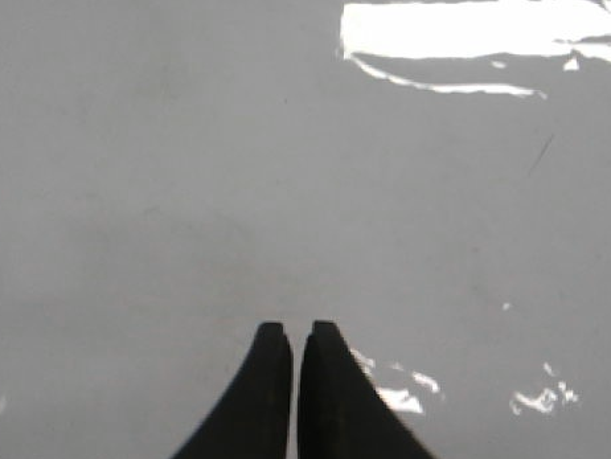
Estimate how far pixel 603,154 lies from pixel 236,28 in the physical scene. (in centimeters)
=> About 13.1 cm, straight-line.
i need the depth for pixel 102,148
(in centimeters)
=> Its depth is about 21.8 cm.
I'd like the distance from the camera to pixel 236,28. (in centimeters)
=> Roughly 22.3 cm from the viewpoint.
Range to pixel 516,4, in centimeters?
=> The depth is 22.5 cm.
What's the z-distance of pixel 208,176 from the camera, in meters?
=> Around 0.217 m.
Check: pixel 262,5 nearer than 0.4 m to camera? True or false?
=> true
